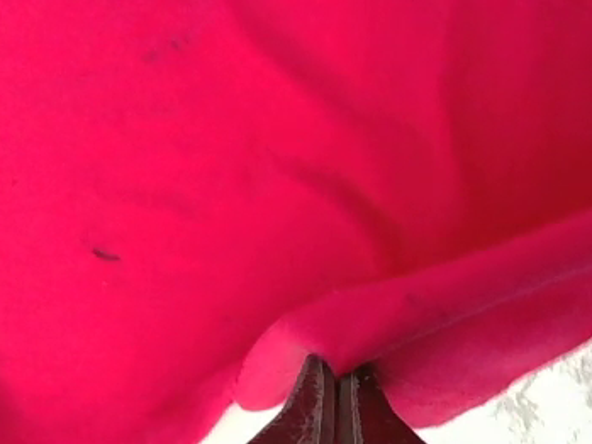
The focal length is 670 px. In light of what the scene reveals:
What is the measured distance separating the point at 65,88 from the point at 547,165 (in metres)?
0.261

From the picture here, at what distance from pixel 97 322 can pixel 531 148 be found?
11.11 inches

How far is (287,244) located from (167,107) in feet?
0.310

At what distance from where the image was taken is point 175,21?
33.6cm

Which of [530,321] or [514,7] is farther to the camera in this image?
[514,7]

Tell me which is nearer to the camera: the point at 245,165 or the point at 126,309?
the point at 245,165

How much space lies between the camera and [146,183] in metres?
0.371

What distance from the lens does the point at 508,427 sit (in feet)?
0.997

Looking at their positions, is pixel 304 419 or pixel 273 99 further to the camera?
pixel 273 99

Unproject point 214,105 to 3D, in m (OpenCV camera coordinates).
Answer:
(-0.039, -0.057, 0.336)

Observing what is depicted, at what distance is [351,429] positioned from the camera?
0.098 metres

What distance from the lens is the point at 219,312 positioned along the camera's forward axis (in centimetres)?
36.9

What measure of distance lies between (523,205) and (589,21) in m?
0.076

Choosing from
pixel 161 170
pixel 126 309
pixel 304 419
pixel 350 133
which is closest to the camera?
pixel 304 419

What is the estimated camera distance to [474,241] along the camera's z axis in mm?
288

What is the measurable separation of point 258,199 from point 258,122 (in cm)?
3.8

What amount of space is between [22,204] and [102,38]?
12.5 centimetres

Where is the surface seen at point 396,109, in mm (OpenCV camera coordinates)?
(44, -49, 292)

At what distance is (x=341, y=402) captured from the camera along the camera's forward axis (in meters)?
0.113

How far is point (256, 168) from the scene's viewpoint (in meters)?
0.333

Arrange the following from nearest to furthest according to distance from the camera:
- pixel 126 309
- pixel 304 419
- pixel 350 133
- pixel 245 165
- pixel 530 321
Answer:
pixel 304 419 < pixel 530 321 < pixel 350 133 < pixel 245 165 < pixel 126 309

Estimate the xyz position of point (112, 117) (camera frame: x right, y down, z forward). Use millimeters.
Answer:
(-98, -55, 371)

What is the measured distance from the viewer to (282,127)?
321 mm
